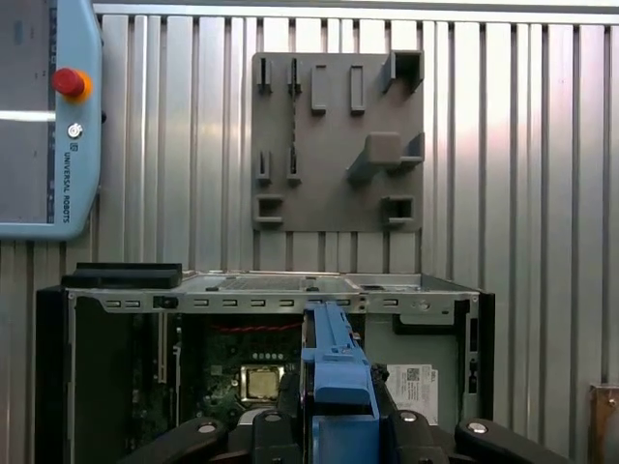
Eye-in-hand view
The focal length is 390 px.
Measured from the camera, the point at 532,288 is 474 mm away.
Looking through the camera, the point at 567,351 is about 474 mm away.
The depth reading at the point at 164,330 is 443 mm.
